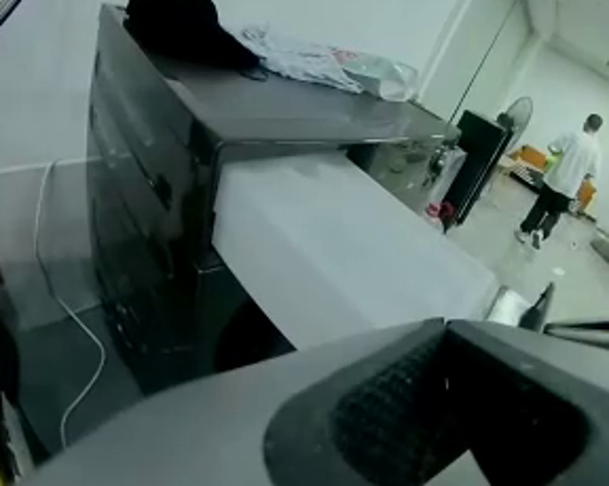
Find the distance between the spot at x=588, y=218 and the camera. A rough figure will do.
approx. 12 ft
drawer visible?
yes
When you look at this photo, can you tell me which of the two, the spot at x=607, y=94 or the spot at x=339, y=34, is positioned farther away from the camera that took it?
the spot at x=607, y=94
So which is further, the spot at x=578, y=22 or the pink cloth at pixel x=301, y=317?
I can't find the pink cloth in this picture.
